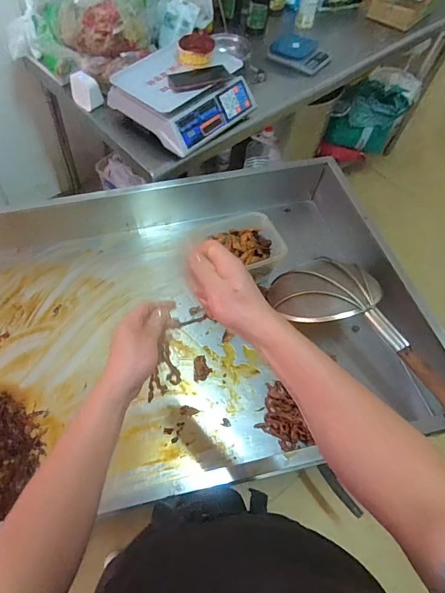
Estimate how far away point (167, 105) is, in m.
0.981
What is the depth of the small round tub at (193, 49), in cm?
103.0
